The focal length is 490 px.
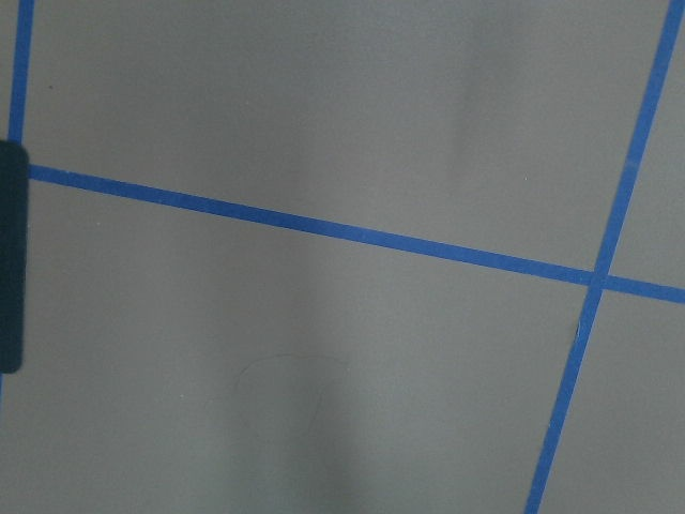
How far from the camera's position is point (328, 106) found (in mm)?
317

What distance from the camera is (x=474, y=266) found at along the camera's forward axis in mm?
334

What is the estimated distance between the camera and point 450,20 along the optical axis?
0.306 meters

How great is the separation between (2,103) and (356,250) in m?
0.251

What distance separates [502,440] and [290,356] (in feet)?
0.541

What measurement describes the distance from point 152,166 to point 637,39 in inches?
12.55

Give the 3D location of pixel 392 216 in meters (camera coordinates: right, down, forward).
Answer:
(0.033, -0.026, 0.329)

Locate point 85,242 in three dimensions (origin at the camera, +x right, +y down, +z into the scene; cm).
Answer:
(-17.6, -0.9, 33.6)

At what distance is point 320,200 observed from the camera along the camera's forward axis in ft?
1.076

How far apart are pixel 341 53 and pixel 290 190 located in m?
0.092

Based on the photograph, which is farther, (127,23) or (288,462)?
(288,462)

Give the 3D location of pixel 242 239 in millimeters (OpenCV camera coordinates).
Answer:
(-68, -11, 334)

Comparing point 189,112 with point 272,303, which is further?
point 272,303

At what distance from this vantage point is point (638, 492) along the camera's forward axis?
362mm

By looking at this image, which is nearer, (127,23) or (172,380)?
(127,23)

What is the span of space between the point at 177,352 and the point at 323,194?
0.502 ft

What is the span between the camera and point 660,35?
12.02 inches

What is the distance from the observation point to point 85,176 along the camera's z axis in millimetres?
328

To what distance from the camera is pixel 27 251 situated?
33.8cm

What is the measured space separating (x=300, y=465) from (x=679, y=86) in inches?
14.24

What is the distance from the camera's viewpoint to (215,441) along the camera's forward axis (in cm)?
36.2
